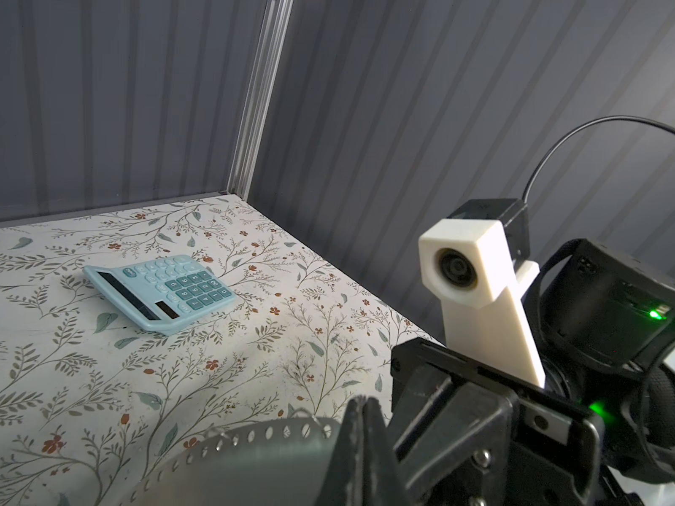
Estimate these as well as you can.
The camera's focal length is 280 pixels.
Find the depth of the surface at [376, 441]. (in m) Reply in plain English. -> Its depth is about 0.073 m.
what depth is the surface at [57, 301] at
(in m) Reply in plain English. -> The surface at [57, 301] sits about 0.367 m away.
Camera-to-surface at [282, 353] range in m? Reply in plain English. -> I'd say 0.422 m.
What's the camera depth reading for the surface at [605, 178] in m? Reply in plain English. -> That's 0.425 m.
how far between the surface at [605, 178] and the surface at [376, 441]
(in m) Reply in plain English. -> approx 0.573 m
